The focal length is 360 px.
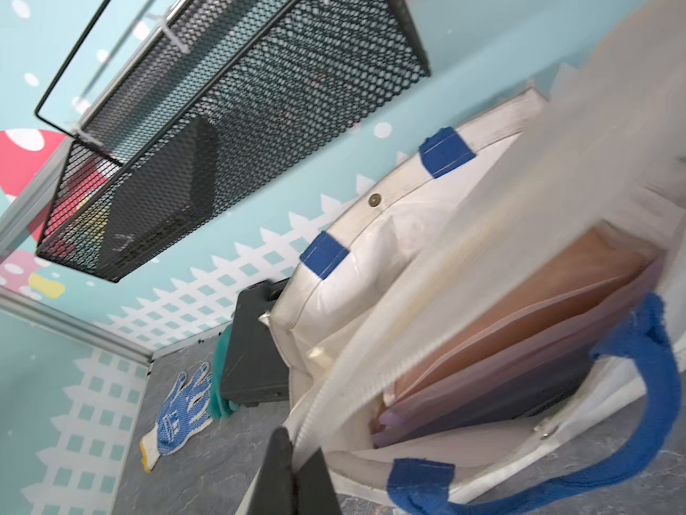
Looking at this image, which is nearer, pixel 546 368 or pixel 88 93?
pixel 546 368

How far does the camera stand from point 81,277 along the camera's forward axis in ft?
2.161

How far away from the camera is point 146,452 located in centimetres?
68.6

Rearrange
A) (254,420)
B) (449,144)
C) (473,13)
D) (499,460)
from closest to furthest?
(499,460) → (449,144) → (473,13) → (254,420)

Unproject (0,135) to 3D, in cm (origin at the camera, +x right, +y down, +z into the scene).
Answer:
(-46.1, -15.3, 42.2)

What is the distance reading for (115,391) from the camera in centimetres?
82.8

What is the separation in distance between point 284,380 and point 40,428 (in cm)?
58.7

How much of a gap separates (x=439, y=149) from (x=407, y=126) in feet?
0.413

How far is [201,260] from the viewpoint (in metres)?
0.630

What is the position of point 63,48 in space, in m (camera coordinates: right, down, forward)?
(-0.308, -0.214, 0.353)

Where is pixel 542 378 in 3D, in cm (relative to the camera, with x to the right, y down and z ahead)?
(15.1, 8.7, 30.0)

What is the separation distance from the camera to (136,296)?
2.345 ft

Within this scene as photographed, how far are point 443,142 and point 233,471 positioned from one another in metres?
0.548

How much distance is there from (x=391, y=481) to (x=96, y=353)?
0.875 m

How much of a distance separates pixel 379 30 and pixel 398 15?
0.036ft

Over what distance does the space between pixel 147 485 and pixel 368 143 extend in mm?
713

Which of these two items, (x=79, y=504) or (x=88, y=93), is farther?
(x=79, y=504)

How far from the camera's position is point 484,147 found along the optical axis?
0.329 m

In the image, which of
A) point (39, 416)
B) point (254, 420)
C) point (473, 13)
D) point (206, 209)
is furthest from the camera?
point (39, 416)

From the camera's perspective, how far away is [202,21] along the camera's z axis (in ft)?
1.001

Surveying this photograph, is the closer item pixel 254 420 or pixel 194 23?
pixel 194 23

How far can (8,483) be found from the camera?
1.980 feet

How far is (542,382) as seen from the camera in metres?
0.302
